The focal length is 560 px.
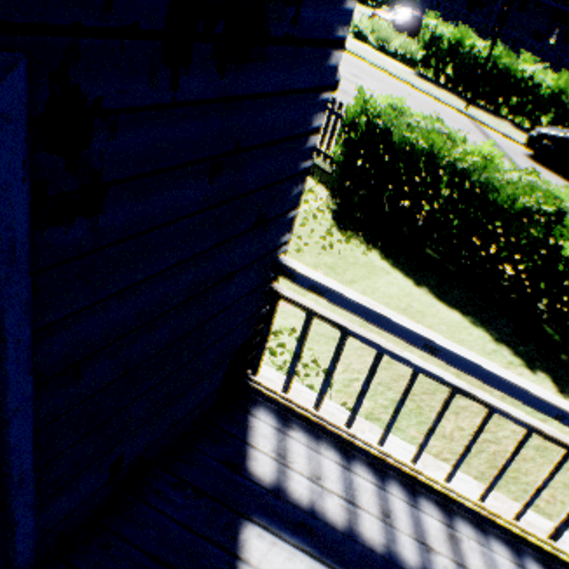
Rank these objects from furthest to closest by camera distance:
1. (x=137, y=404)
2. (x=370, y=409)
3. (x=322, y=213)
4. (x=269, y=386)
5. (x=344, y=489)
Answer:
(x=322, y=213)
(x=370, y=409)
(x=269, y=386)
(x=344, y=489)
(x=137, y=404)

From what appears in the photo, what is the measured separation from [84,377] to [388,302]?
5.94 metres

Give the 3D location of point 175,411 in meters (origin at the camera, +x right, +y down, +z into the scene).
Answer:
(-0.61, 0.75, 3.26)

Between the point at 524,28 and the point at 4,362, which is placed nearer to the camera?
the point at 4,362

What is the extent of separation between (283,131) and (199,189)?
0.67 metres

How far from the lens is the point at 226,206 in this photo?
2.75 m

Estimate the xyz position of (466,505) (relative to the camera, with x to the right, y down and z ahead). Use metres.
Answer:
(1.24, 1.50, 3.50)

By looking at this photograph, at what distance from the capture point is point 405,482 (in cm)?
365

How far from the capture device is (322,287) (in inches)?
138

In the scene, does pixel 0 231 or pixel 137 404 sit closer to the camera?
pixel 0 231

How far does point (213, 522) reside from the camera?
3066 mm

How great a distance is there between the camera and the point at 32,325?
196 cm

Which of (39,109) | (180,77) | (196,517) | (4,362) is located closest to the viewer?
(39,109)

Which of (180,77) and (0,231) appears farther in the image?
(180,77)

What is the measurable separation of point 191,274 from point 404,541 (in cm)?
205

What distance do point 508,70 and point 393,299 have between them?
2108 centimetres

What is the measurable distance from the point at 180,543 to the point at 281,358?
129 inches

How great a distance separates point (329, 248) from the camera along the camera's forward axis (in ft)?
28.9

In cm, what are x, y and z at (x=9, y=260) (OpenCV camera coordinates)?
(-77, -5, 175)

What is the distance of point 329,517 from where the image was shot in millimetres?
3258

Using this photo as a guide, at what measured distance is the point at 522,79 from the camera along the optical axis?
24003 millimetres

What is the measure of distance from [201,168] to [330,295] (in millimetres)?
1342

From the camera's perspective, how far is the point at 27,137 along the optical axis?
5.35ft
